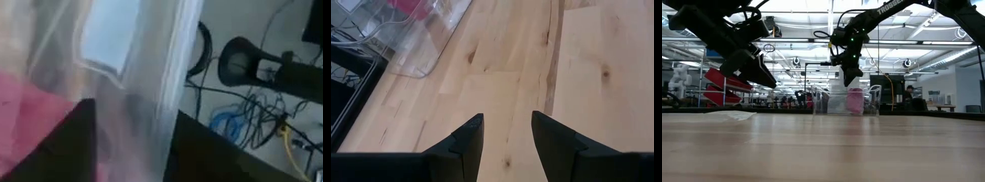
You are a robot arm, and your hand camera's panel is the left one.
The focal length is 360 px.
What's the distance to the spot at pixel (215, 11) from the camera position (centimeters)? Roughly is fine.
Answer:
163 cm
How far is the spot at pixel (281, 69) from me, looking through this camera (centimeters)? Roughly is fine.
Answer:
167 cm
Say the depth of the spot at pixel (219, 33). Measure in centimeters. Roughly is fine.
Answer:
169 cm
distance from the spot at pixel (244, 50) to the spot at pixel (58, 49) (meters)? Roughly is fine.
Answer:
1.66 m
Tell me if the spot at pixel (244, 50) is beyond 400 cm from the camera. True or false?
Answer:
false
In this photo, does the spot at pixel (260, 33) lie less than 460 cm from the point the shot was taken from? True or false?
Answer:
true
